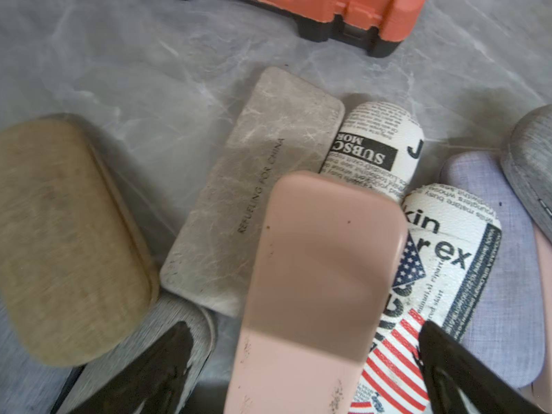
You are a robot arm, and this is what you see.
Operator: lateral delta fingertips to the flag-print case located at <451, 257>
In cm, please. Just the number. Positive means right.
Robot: 8.7
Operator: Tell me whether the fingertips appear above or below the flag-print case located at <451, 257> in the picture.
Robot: below
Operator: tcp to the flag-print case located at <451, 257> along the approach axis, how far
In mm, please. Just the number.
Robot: 46
